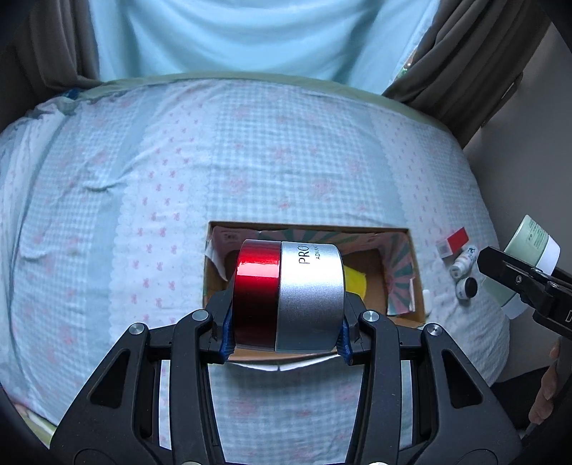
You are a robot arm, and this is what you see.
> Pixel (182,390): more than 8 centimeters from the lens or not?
No.
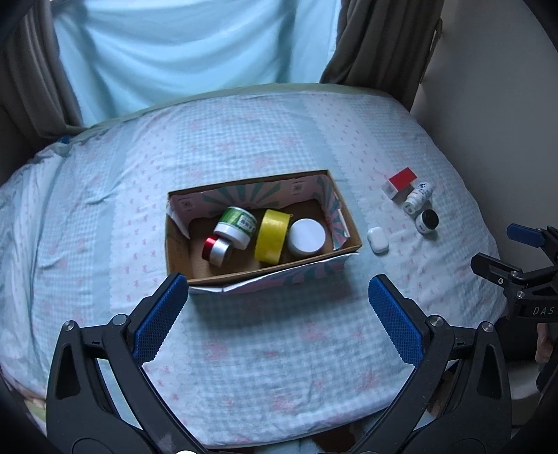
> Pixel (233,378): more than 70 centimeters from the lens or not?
No.
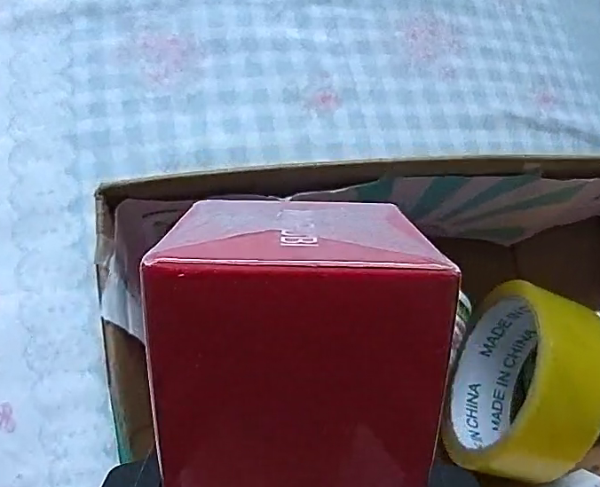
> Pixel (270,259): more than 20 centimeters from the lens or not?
No.
